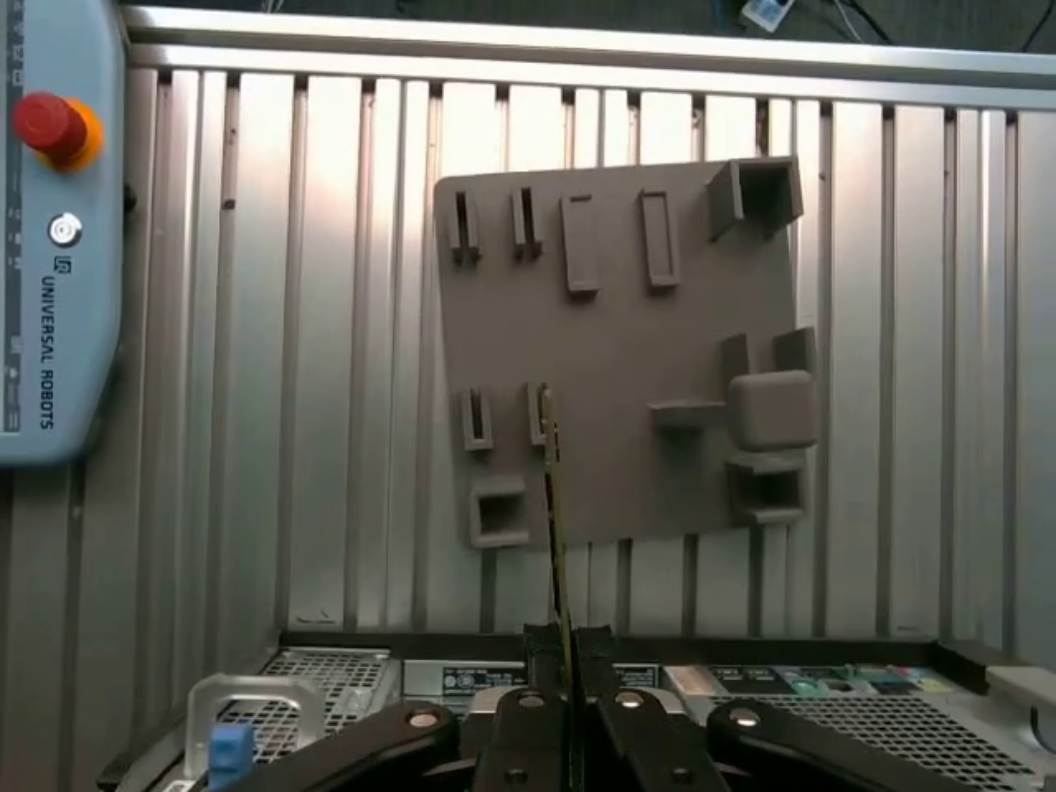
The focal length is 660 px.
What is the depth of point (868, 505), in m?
0.391
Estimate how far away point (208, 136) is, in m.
0.382
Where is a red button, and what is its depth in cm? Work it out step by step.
Location: (45, 122)
Opposite edges: (35, 148), (67, 100)
Apparent size = sqrt((67 - 35)**2 + (148 - 100)**2) = 58 px
True size ~ 2.9 cm
Depth = focal length * true size / apparent size = 660 * 2.9 / 58 = 33.0 cm
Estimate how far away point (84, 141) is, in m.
0.334
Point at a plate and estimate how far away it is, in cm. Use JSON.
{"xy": [627, 330], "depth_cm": 38.1}
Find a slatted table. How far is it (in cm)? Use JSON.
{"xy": [330, 330], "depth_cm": 38.0}
